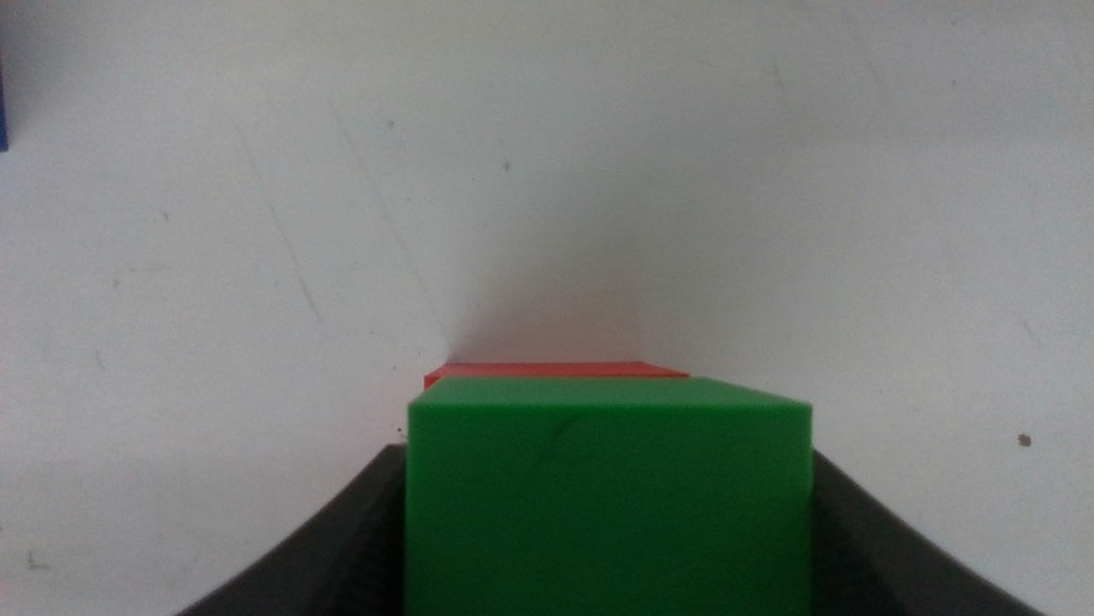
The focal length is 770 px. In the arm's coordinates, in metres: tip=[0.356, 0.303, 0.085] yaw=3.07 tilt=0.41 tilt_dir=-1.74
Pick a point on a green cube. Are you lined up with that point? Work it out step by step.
Green cube: at (609, 497)
Spot straight below the gripper: (590, 512)
Error right in the picture: about 0.001 m
Error up in the picture: about 0.006 m
Picture right, in the arm's axes = (cos(yaw), sin(yaw)) = (cos(3.07), sin(3.07)) = (-0.997, 0.072)
Picture up, in the arm's axes = (-sin(yaw), cos(yaw)) = (-0.072, -0.997)
Move = error right * picture right + error up * picture up = 0.001 * (-0.997, 0.072) + 0.006 * (-0.072, -0.997) = (-0.001, -0.006) m
New position = tip + move = (0.356, 0.303) + (-0.001, -0.006) = (0.355, 0.297) m
Distance to move = sqrt((-0.001)^2 + (-0.006)^2) = 0.006 m
Lined up (within 0.02 m)? 0.006 < 0.02, so yes
